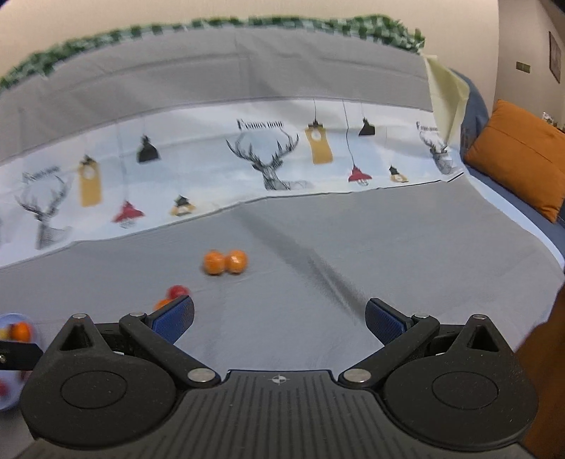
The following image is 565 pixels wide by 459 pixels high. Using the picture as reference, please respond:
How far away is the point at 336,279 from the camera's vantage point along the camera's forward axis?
0.39 m

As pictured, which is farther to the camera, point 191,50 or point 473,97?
point 473,97

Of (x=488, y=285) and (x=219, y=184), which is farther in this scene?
(x=219, y=184)

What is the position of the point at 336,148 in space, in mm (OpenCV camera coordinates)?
(155, -245, 692)

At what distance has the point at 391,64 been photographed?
683 millimetres

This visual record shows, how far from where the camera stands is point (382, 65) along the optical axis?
67.5 centimetres

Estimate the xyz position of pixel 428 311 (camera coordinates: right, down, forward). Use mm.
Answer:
(219, 110, 336)

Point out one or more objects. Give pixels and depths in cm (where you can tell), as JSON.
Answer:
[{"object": "grey sheet", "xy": [352, 254], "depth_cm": 44.1}, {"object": "green checked cloth", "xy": [176, 28], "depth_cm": 52.6}, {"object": "plain cream wall", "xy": [247, 12], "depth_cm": 59.2}, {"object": "orange cushion", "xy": [519, 155]}, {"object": "white printed band", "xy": [212, 166]}]

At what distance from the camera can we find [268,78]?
588 millimetres

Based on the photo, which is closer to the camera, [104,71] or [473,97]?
[104,71]

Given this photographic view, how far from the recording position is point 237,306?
35.7 centimetres

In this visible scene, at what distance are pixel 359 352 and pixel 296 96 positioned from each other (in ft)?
2.01

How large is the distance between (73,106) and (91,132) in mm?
96

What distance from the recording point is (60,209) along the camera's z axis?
0.49 metres

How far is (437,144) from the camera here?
76.3cm

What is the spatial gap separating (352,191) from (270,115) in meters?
0.28

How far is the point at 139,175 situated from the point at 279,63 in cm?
45.5

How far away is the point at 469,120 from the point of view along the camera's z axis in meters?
0.88
